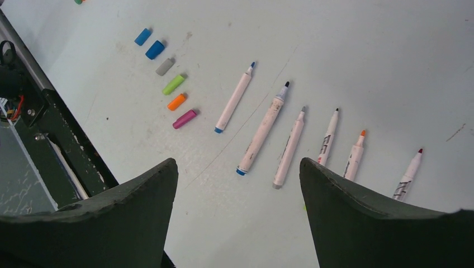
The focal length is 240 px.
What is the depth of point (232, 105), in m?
0.343
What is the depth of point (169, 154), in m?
0.381
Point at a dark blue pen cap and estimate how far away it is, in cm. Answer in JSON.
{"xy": [157, 48], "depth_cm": 39.4}
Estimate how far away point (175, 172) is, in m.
0.145
